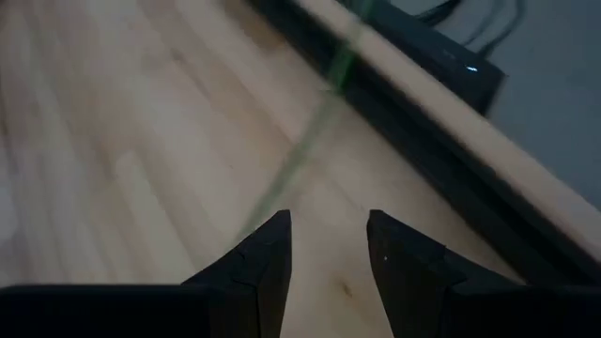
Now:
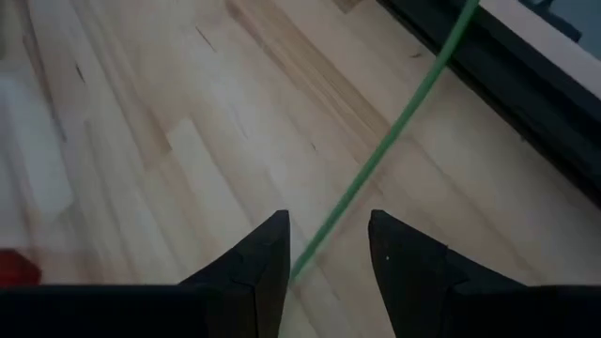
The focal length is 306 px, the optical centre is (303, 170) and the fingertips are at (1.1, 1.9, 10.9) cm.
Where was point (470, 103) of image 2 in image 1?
[360, 129]
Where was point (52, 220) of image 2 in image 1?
out of view
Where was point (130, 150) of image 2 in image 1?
[78, 180]
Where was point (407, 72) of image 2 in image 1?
[313, 102]
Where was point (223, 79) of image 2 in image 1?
[163, 114]
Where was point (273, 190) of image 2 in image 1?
[201, 210]
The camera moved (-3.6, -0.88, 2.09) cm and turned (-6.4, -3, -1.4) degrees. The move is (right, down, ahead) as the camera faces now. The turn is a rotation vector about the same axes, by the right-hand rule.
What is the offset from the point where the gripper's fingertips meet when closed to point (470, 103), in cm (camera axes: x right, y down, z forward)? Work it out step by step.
Match in image 1: (360, 129)
Lens distortion: small
With the camera's turn undone = (360, 129) rotated by (6.4, 3, 1.4) degrees = (380, 95)
Shift in x = 380 − 470 = -90 px
Pixels from centre = 380 − 303 = 77 px
Depth = (focal length × move right − pixels from centre × move ahead) / shift = (306 × (-3.6) − 77 × 2.09) / (-90) = (-1101.6 − 160.93) / (-90) = -1262.53 / (-90) = 14.0 cm
Right of the camera = (x − centre x) × depth / focal length = (470 − 303) × 14.0 / 306 = 7.6 cm
Down from the camera = (y − centre y) × depth / focal length = (103 − 170) × 14.0 / 306 = -3.1 cm
From the fingertips = (right, down, depth) − fingertips = (7.6, -3.1, 14.0) − (1.1, 1.9, 10.9) = (6.5, -5.0, 3.1) cm
Would closing now pinch that exact spot? no
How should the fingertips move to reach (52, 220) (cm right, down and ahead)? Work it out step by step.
Match in image 1: out of view, so can't triangulate
Depth by eye ≈ 24.4 cm
Right of the camera ≈ -20.4 cm
Down from the camera ≈ 4.0 cm
From the fingertips = (right, down, depth) − fingertips = (-20.4, 4.0, 24.4) − (1.1, 1.9, 10.9) = (-21.5, 2.1, 13.5) cm
Would closing now pinch that exact spot? no
